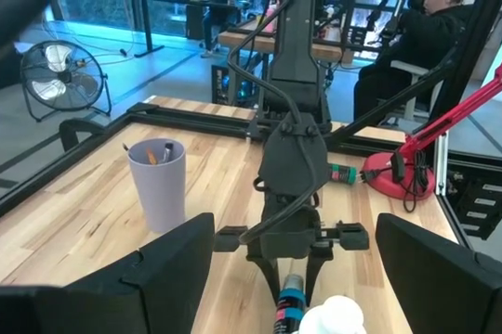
Input: How far is the bottle @ (292,297) in front of your fingers, counting only the direction they point?
Output: 17.2 centimeters.
